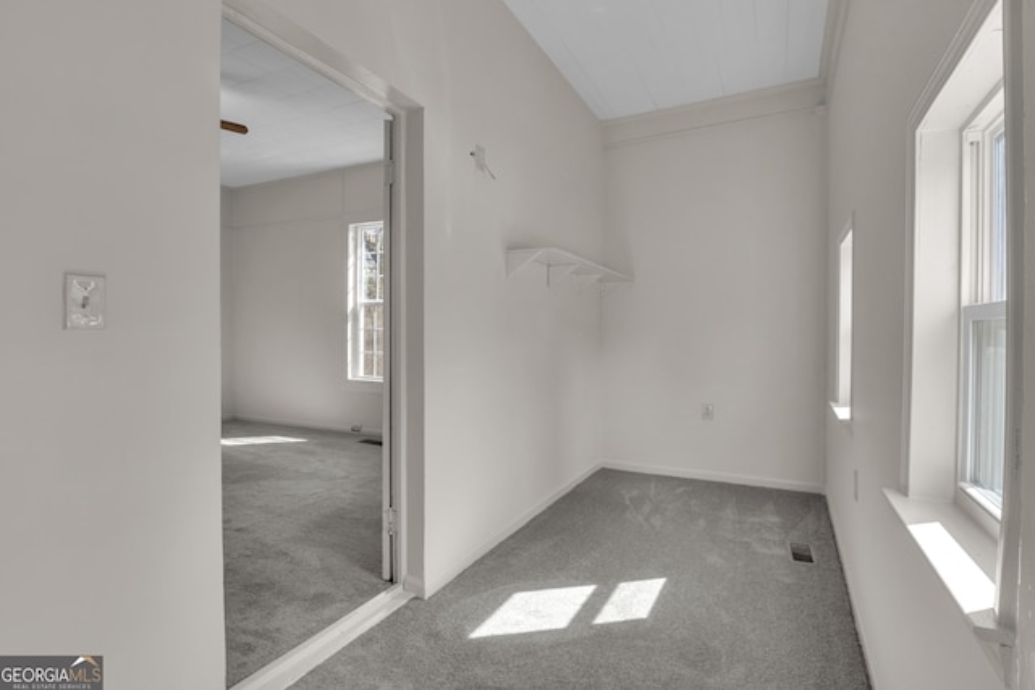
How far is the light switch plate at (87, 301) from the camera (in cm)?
116.5
